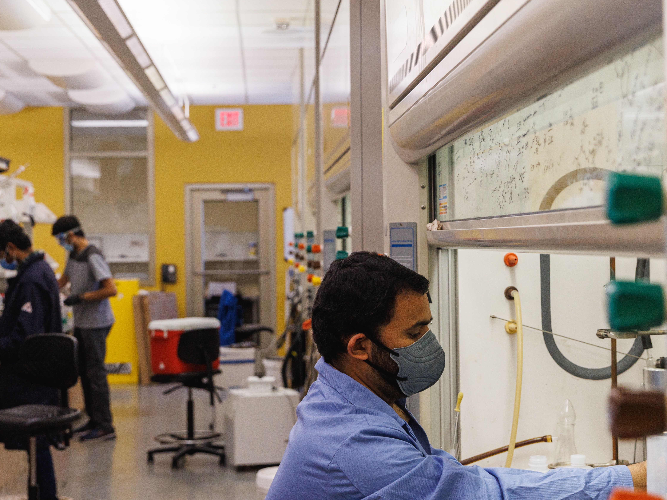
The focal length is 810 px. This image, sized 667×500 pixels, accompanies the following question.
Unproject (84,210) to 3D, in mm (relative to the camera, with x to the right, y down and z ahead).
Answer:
(-3113, -490, 9982)

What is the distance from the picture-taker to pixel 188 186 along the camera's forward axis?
10.1 meters

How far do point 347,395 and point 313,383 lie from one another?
0.13 meters

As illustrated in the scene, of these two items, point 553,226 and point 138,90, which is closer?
point 553,226

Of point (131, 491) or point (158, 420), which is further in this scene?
point (158, 420)

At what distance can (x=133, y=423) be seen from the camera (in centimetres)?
709

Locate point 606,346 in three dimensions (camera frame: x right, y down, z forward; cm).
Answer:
(56, 20, 174)

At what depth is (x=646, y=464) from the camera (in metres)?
1.22

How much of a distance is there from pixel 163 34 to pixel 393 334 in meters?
6.00

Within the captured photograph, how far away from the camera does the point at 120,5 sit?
4.45 m

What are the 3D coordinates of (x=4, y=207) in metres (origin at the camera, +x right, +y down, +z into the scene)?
(-2.50, -0.32, 6.01)

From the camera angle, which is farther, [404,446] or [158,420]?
[158,420]

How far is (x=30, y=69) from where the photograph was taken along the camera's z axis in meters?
7.89

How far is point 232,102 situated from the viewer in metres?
10.1

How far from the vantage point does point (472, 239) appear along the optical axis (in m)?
1.33

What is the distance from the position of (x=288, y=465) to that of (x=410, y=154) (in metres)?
0.70

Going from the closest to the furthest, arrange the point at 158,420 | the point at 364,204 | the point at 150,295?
the point at 364,204 < the point at 158,420 < the point at 150,295

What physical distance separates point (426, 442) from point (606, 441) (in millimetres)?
582

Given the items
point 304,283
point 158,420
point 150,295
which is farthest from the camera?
point 150,295

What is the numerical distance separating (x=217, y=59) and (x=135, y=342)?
138 inches

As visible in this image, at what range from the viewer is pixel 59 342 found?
13.6 ft

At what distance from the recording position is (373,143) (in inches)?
111

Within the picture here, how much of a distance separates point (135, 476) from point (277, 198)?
206 inches
